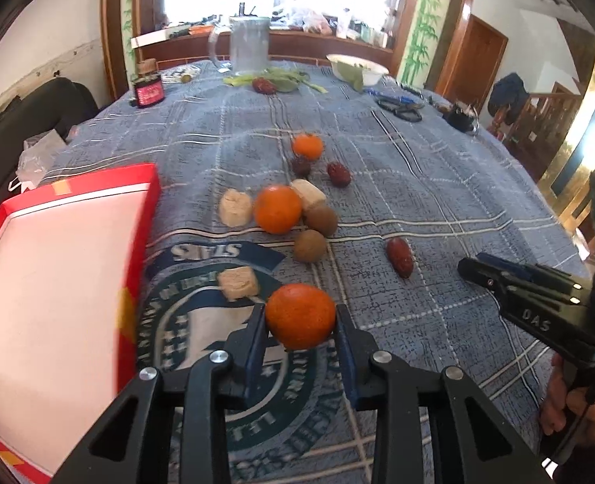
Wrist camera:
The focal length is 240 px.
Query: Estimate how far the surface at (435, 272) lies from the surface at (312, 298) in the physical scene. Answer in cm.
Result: About 12.7 centimetres apart.
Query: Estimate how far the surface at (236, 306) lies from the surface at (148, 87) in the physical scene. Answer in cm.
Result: About 41.1 centimetres apart.
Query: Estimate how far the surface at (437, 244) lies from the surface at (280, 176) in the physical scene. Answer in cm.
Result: About 15.6 centimetres apart.
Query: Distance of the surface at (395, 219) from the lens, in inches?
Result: The depth is 8.0 inches.
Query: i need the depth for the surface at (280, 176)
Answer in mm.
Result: Estimated at 222 millimetres.
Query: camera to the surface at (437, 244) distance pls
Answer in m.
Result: The camera is 0.193 metres from the surface at (437, 244).
